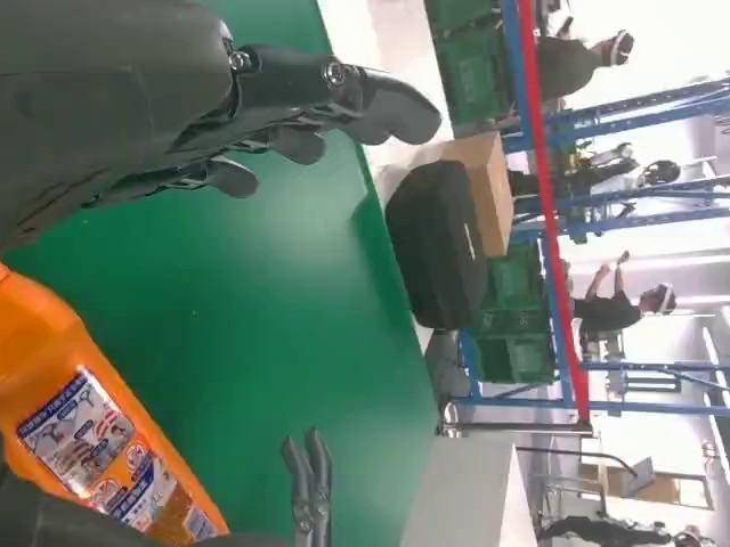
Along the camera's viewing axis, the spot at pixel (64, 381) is 217 millimetres out.
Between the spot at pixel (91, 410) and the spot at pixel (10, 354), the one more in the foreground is the spot at pixel (10, 354).
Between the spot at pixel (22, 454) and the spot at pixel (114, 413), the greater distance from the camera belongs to the spot at pixel (114, 413).
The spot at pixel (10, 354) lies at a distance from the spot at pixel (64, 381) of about 28 millimetres.
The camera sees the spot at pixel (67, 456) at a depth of 214 millimetres.
